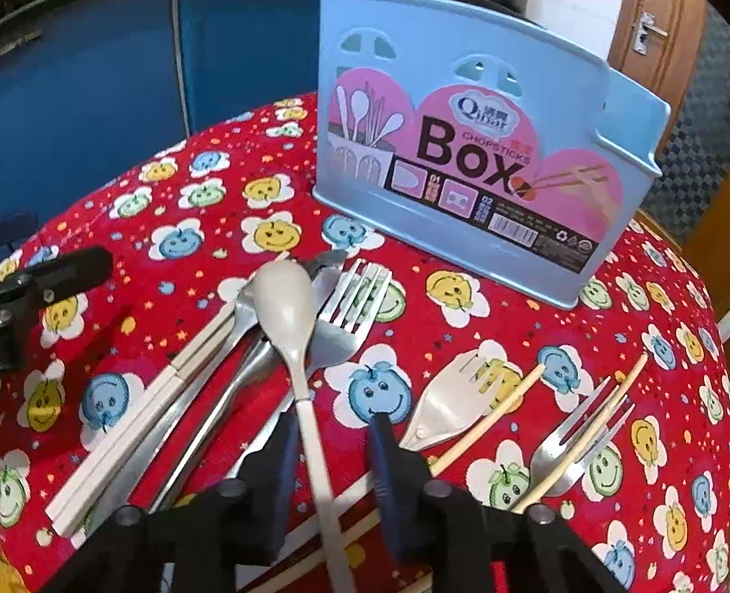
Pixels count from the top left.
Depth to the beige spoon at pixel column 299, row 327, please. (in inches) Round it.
Looks like 6 inches.
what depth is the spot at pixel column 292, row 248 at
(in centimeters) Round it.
About 20 centimeters from the camera.
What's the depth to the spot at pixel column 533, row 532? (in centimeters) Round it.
About 6 centimeters.
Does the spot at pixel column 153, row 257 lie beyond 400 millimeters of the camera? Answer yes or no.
no
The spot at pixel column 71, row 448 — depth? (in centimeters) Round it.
Estimated at 10 centimeters.
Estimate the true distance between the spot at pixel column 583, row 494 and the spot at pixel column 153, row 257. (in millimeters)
261 millimeters or so.
